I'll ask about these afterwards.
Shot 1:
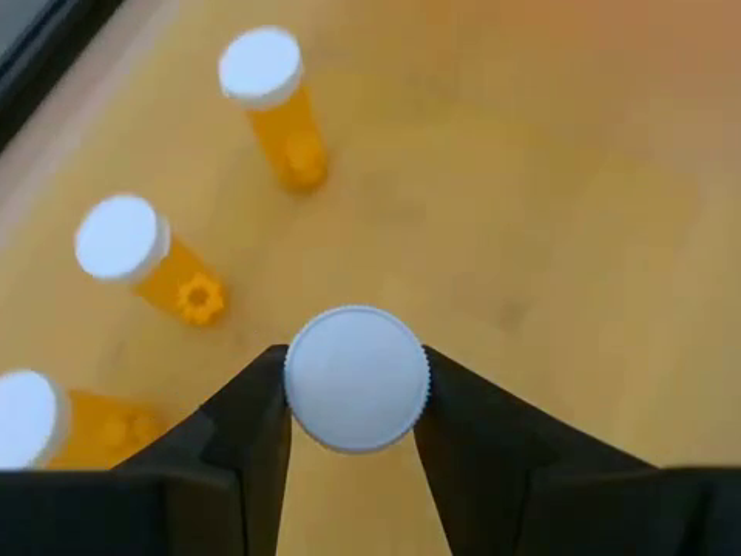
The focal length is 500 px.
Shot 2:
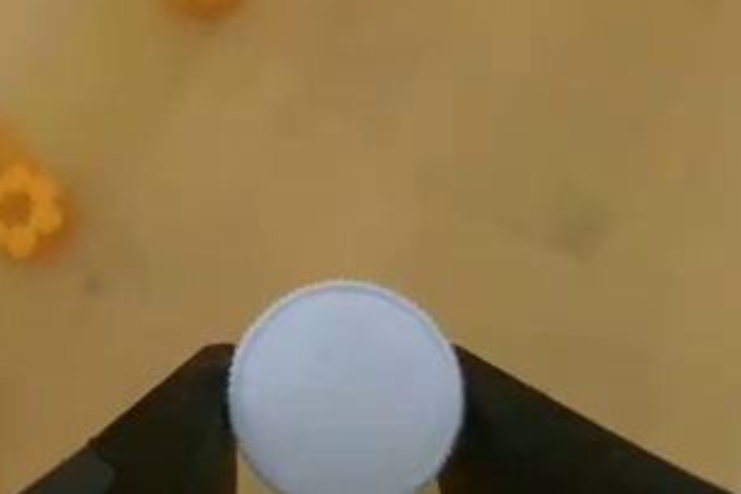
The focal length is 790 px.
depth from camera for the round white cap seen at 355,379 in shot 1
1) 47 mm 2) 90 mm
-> 2) 90 mm
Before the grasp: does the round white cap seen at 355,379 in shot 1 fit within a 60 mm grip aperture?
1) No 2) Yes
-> 2) Yes
